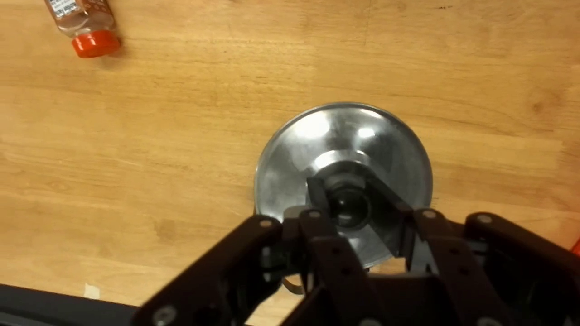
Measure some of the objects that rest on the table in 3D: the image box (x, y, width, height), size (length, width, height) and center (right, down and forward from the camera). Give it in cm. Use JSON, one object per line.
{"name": "red object", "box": [72, 30, 48, 28], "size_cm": [3.7, 2.1, 4.0], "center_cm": [-20.5, -12.9, 36.4]}

